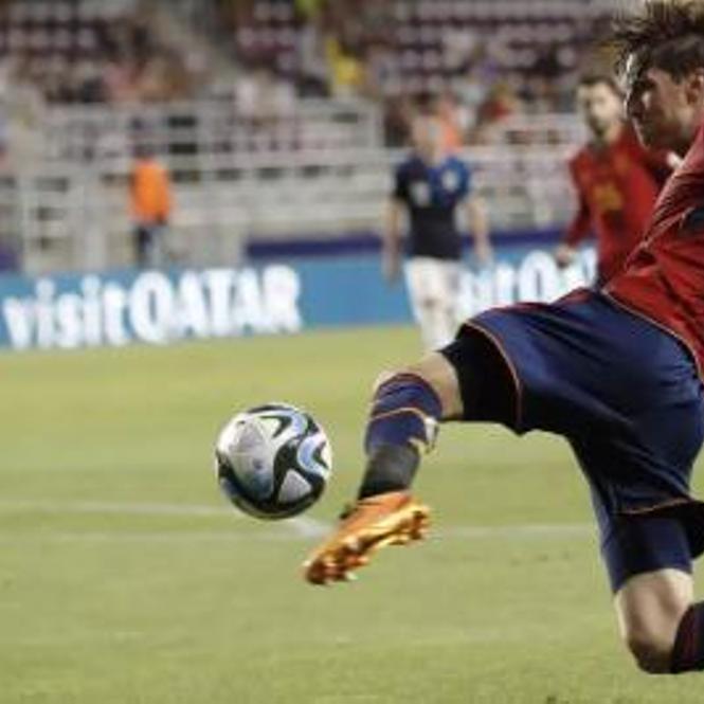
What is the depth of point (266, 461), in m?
7.727
